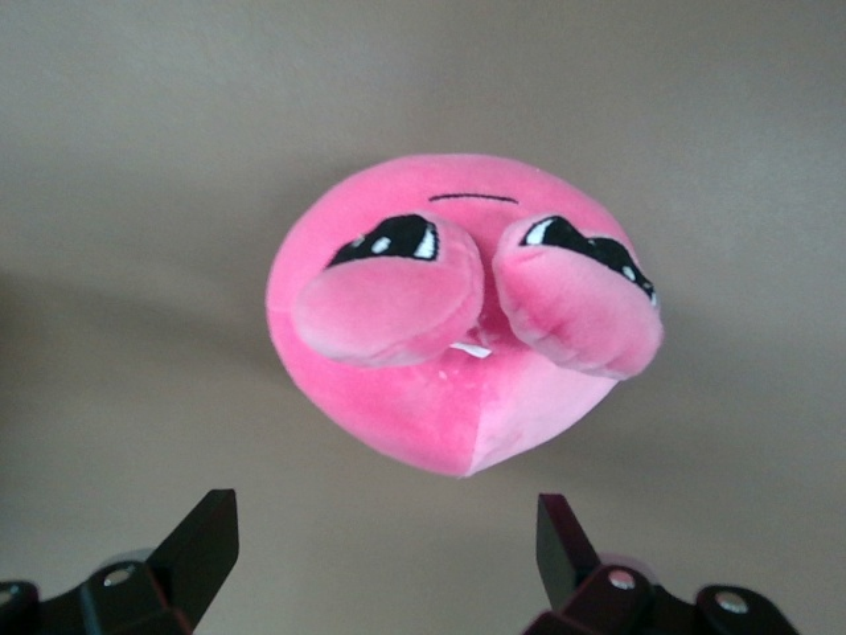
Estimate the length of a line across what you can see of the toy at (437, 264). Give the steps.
Actual size ≈ 13.5 cm
Edge pixels: (387, 163), (529, 448)
Size in the image = √((529 − 387)² + (448 − 163)²) = 318 px
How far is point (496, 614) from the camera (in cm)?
38.9
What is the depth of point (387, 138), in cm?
30.6
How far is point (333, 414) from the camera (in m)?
0.233
